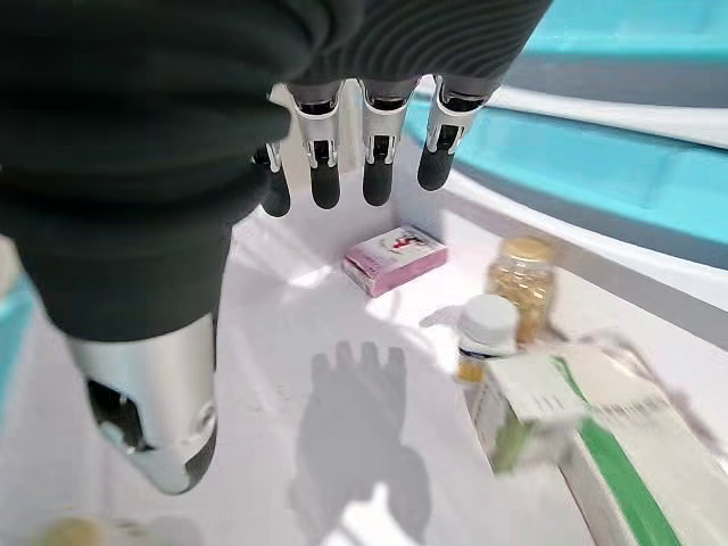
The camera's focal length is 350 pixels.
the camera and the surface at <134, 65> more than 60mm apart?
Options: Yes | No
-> No
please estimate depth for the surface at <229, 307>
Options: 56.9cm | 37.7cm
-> 37.7cm
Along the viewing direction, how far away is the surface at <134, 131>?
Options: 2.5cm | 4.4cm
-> 4.4cm
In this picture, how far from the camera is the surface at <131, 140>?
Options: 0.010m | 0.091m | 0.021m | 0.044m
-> 0.044m
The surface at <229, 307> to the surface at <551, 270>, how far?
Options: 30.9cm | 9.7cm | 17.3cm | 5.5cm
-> 30.9cm
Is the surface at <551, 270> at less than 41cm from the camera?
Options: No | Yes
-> Yes
